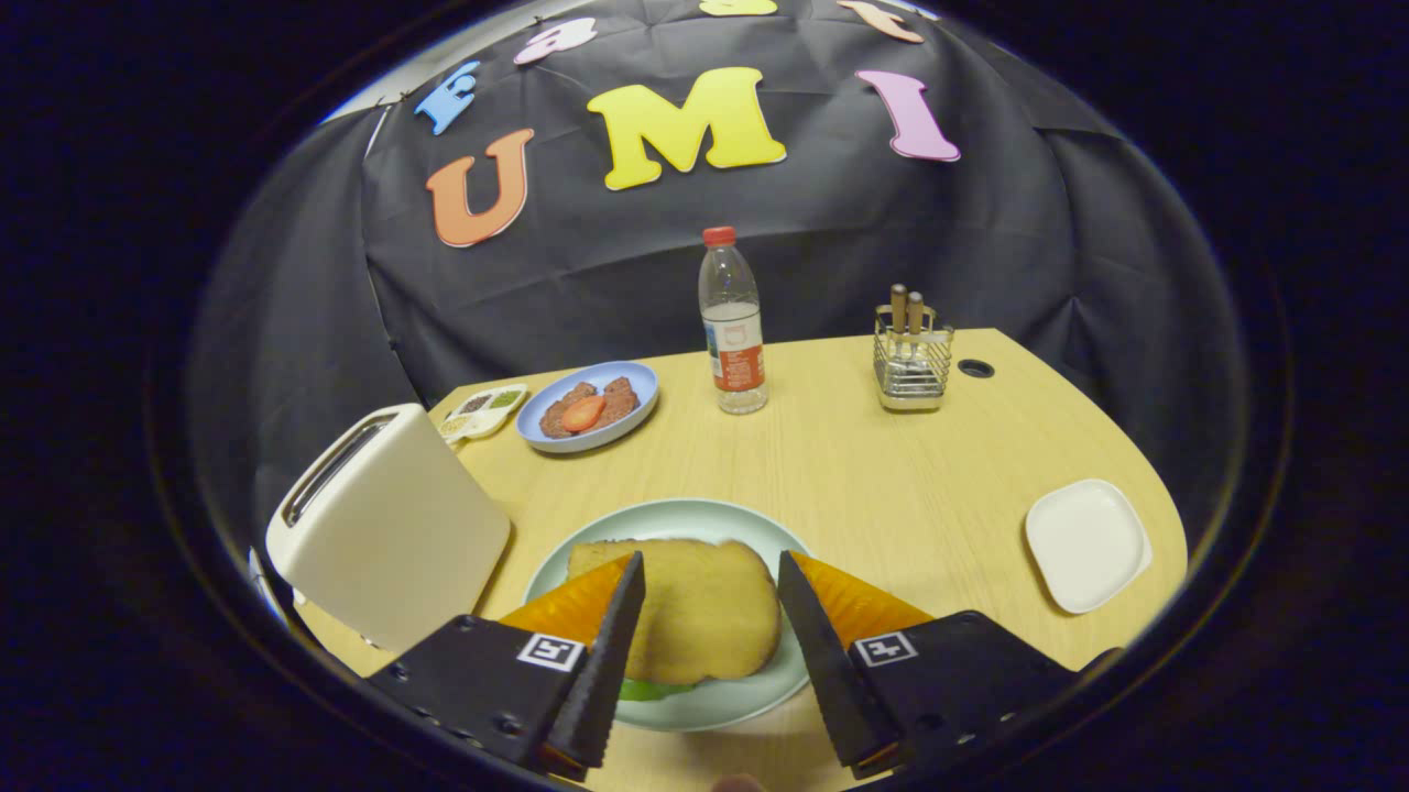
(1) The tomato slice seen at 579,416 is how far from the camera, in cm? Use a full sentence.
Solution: The tomato slice seen at 579,416 appears at a camera distance of 43.3 cm.
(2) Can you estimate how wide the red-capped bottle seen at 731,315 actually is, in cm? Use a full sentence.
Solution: The red-capped bottle seen at 731,315 has a width of 5.9 cm.
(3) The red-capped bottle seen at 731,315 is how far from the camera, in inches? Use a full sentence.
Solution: From where the picture was taken, the red-capped bottle seen at 731,315 is about 14.2 in away.
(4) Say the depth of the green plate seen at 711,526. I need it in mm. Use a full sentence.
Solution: The green plate seen at 711,526 is at a depth of 269 mm.
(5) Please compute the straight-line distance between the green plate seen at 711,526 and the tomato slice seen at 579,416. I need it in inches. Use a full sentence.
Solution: The real-world distance between the green plate seen at 711,526 and the tomato slice seen at 579,416 is approximately 10.0 in.
